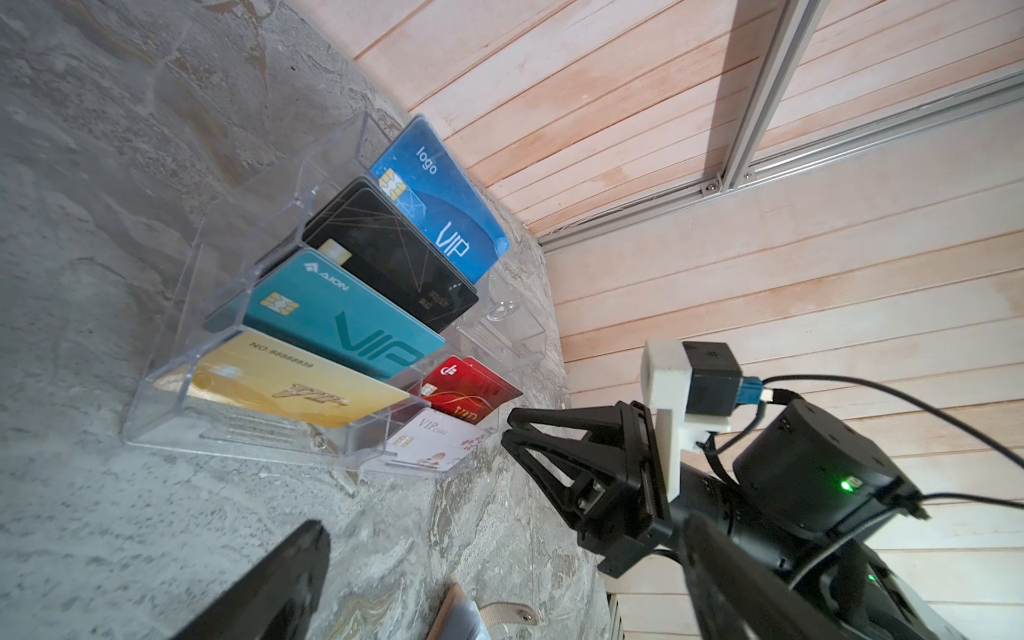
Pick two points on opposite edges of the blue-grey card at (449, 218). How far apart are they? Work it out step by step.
Physical span ≈ 7.2 cm
Opposite edges: (394, 141), (487, 270)
Apparent span = sqrt((487 - 394)^2 + (270 - 141)^2) = 159 px
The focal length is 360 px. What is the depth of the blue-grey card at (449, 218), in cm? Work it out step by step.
Distance = focal length * physical span / apparent span = 360 * 7.2 / 159 = 16.3 cm
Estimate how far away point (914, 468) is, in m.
0.60
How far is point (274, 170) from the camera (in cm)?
20.5
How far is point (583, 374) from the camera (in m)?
0.81
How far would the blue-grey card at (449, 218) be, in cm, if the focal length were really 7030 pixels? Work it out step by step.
Distance = focal length * physical span / apparent span = 7030 * 7.2 / 159 = 318.3 cm
